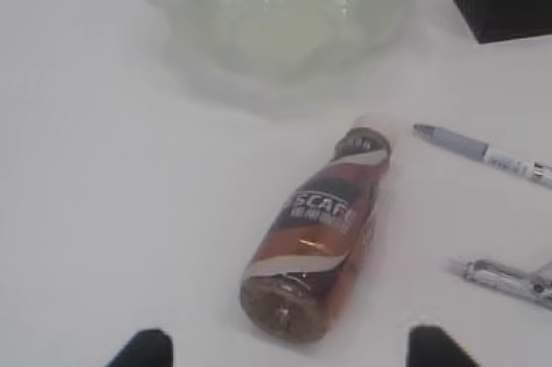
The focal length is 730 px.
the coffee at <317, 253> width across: 54 mm
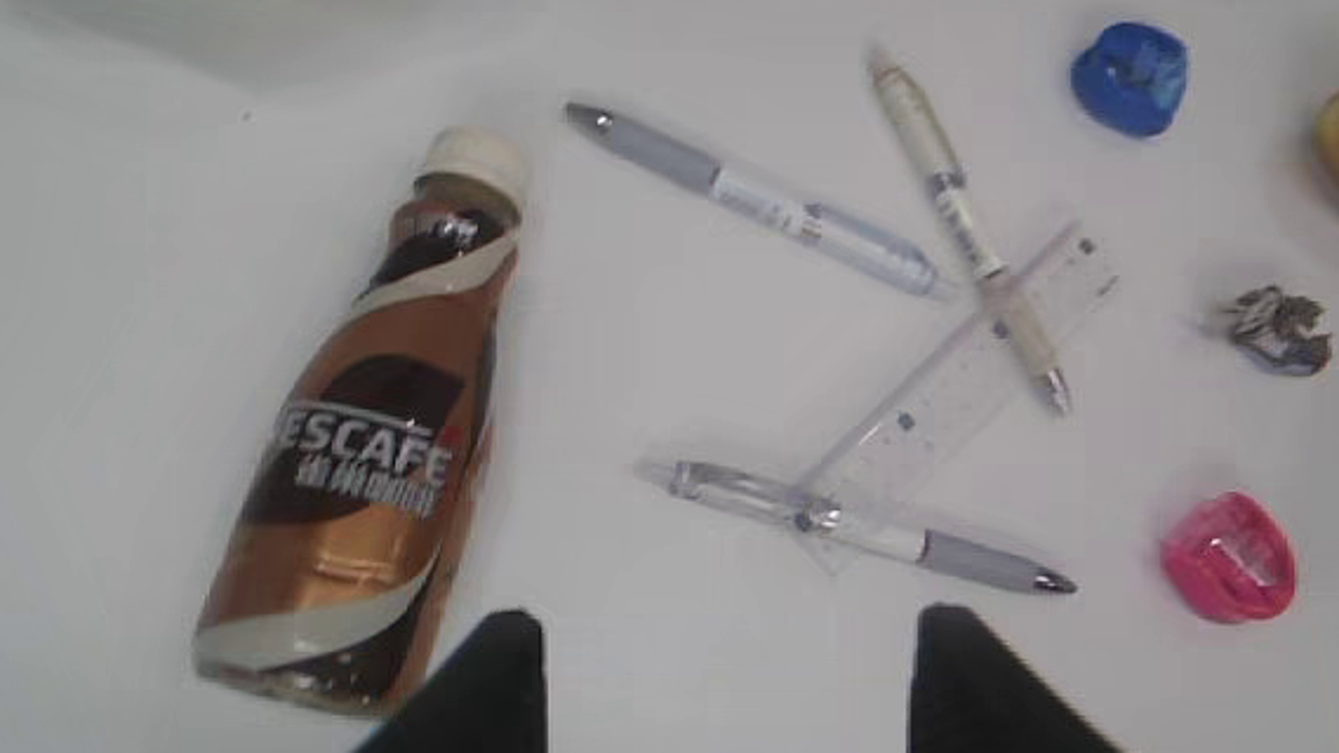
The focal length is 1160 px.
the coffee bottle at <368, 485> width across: 52 mm
